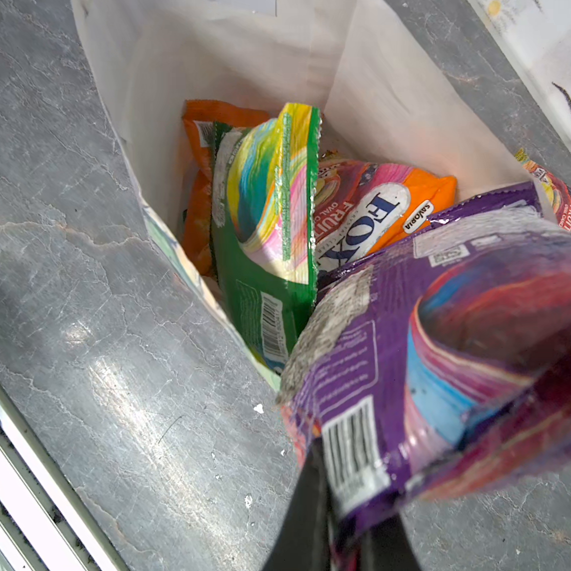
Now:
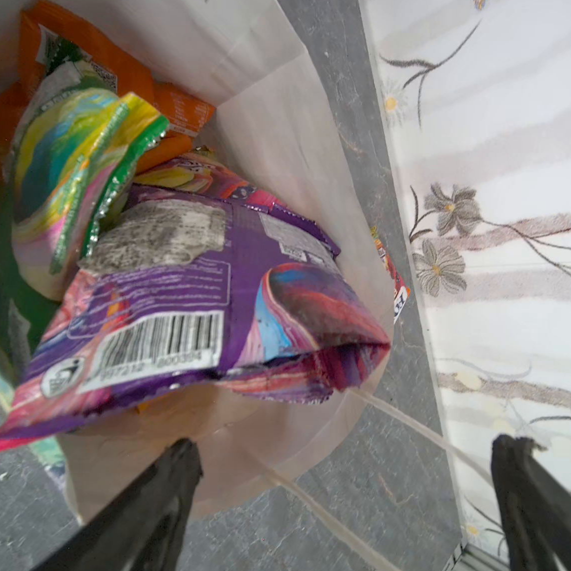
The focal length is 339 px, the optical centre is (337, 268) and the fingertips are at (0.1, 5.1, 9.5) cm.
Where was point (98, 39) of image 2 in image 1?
[227, 110]
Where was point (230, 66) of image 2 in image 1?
[316, 61]
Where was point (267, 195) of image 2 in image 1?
[388, 167]
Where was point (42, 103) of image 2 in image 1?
[226, 161]
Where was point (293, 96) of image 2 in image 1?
[369, 43]
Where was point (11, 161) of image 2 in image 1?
[223, 210]
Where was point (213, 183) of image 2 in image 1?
[341, 181]
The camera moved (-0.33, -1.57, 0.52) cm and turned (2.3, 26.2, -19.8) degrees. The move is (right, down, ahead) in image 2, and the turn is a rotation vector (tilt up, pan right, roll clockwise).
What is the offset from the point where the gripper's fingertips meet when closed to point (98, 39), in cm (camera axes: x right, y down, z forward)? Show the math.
Same point in image 1: (227, 110)
Lens distortion: small, but non-square pixels can throw off triangulation
Estimated depth: about 19.7 cm
Right of the camera: about -14.0 cm
Down from the camera: about -12.4 cm
From the fingertips = (right, down, depth) - fingertips = (-14.0, -12.4, 19.7) - (0.1, 5.1, 9.5) = (-14.1, -17.5, 10.2) cm
Would the fingertips close on that exact spot? no
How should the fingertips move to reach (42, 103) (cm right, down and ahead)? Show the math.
Same point in image 1: (226, 161)
Lens distortion: small, but non-square pixels can throw off triangulation
Estimated depth: about 14.6 cm
Right of the camera: about -12.8 cm
Down from the camera: about -6.6 cm
From the fingertips = (right, down, depth) - fingertips = (-12.8, -6.6, 14.6) - (0.1, 5.1, 9.5) = (-12.9, -11.7, 5.1) cm
Would the fingertips close on that exact spot? no
